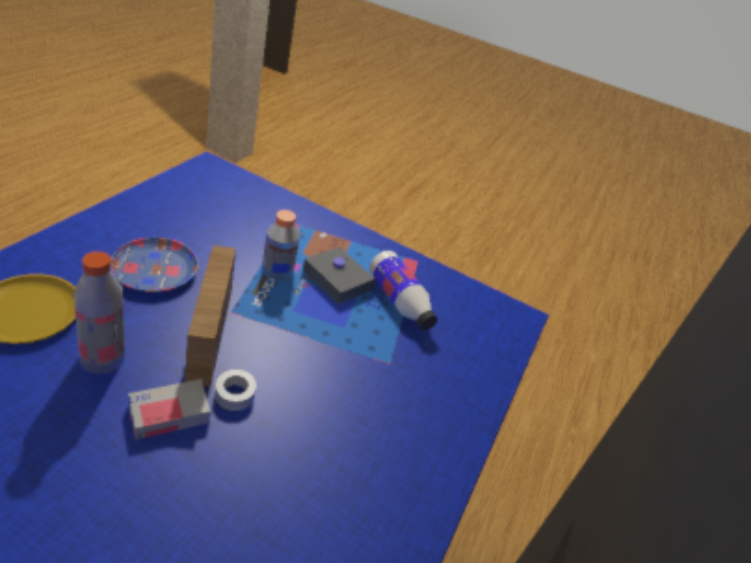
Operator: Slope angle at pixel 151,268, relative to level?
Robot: 0 degrees
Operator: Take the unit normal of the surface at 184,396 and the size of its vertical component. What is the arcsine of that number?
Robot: 90 degrees
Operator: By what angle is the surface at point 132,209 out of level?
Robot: 0 degrees
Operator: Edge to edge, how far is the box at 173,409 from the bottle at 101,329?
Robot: 2.3 inches
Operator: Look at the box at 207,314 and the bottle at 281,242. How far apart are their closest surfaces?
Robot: 2.8 inches
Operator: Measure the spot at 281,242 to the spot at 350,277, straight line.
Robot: 5.1 inches
